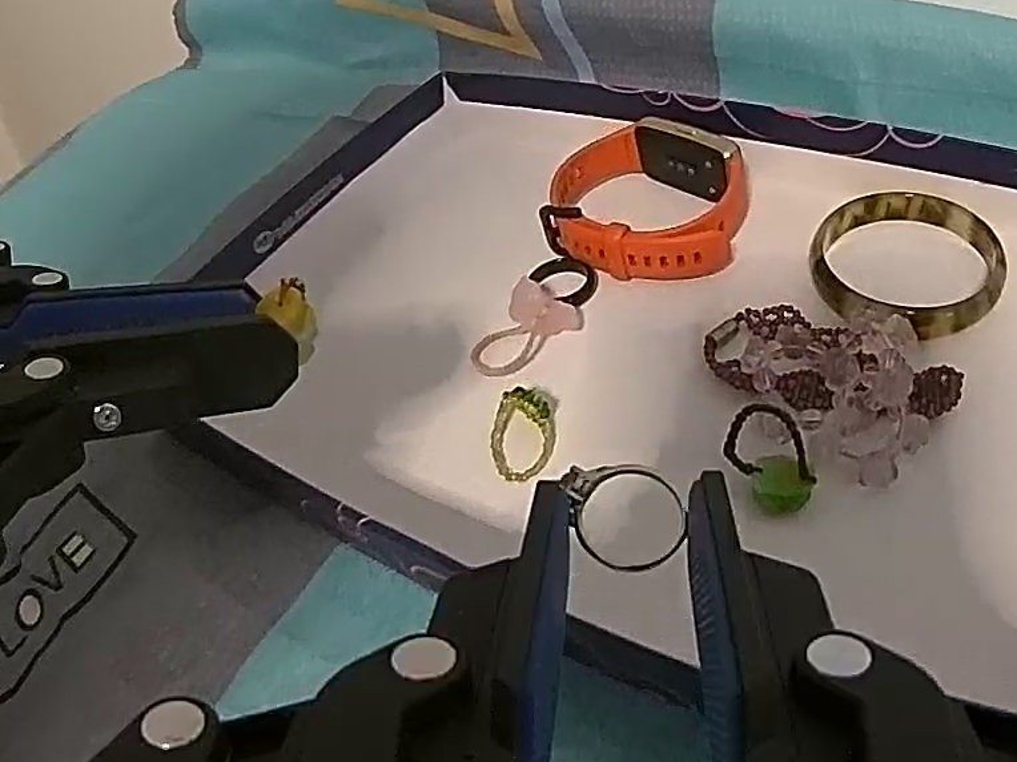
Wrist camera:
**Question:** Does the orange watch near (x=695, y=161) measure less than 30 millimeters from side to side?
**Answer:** No.

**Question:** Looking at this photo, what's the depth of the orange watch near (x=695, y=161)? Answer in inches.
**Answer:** About 10.9 inches.

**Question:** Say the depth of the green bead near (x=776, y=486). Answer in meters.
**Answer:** About 0.186 meters.

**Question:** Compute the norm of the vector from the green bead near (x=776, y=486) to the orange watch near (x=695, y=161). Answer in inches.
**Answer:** About 5.1 inches.

